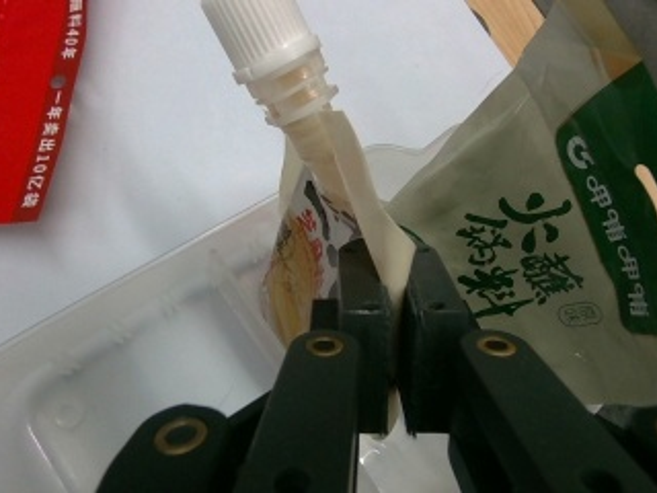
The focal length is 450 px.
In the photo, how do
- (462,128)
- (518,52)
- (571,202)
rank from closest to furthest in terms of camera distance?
(571,202)
(462,128)
(518,52)

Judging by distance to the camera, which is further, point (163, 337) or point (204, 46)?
point (204, 46)

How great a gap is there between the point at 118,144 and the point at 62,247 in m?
0.061

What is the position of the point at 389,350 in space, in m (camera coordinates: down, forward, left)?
(0.019, 0.080, -0.011)

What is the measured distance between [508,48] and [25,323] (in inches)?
14.81

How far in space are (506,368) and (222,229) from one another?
0.199 meters

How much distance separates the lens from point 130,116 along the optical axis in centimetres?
24.8

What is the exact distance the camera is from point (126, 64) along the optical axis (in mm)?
255

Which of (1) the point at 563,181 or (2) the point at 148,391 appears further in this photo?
(2) the point at 148,391

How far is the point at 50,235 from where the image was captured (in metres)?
0.222

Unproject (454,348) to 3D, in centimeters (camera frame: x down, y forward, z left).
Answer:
(1.7, 7.5, -2.2)

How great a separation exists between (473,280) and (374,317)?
12.6 cm

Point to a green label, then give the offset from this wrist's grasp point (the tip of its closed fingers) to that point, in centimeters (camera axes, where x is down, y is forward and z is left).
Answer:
(625,235), offset (-1.0, 1.8, -7.7)

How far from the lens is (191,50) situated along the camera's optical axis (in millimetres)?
267

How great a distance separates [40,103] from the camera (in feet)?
0.738

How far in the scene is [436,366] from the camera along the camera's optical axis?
7.6cm

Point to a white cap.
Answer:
(263,46)

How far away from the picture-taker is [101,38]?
25.5cm

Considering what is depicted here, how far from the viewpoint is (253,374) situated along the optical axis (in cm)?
22.9
